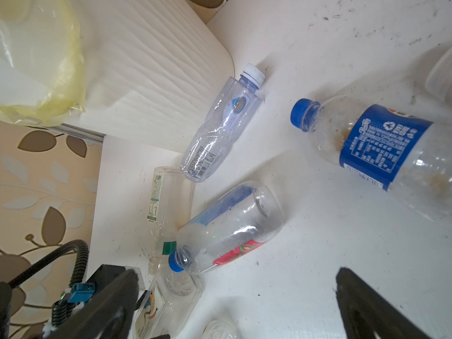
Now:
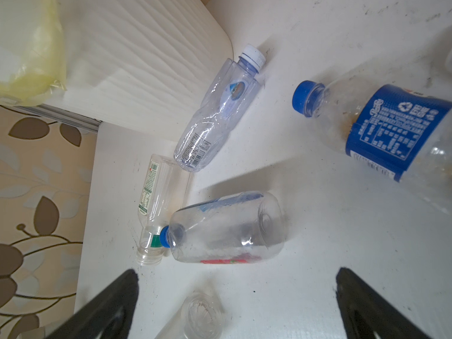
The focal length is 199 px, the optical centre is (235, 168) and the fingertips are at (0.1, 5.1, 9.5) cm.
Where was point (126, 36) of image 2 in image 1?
[137, 61]
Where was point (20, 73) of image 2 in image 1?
[46, 99]
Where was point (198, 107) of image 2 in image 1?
[202, 122]
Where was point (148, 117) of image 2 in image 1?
[156, 132]
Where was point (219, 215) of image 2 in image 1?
[224, 221]
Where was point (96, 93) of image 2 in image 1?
[110, 113]
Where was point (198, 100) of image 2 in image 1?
[202, 115]
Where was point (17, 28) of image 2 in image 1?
[45, 62]
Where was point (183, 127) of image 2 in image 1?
[188, 140]
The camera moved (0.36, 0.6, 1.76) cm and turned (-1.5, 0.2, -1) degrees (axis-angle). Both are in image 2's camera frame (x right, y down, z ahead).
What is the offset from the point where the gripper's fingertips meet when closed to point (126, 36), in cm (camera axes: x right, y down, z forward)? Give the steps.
Match in image 1: (137, 61)
Lens distortion: small, but non-square pixels can throw off triangulation
Estimated depth ≈ 20.8 cm
Right of the camera ≈ -11.5 cm
Down from the camera ≈ -12.8 cm
From the fingertips = (right, down, depth) - fingertips = (-11.5, -12.8, 20.8) - (0.1, 5.1, 9.5) = (-11.6, -17.9, 11.3) cm
Would the fingertips close on that exact spot? no
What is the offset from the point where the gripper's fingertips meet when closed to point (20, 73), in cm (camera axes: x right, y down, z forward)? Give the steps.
Match in image 1: (46, 99)
Lens distortion: small
Corrected for the turn = (46, 99) rotated by (1.5, -0.2, 1) degrees = (44, 90)
Disparity in x = 44 - 20 = 24 px
Pixels from centre = 44 - 235 = -191 px
Depth = (focal length * move right - pixels from centre * move ahead) / disparity = (199 * 0.36 - (-191) * 1.76) / 24 = (71.64 - (-336.16)) / 24 = 407.8 / 24 = 17.0 cm
Right of the camera ≈ -18.4 cm
Down from the camera ≈ -7.5 cm
From the fingertips = (right, down, depth) - fingertips = (-18.4, -7.5, 17.0) - (0.1, 5.1, 9.5) = (-18.5, -12.6, 7.5) cm
Would the fingertips close on that exact spot? no
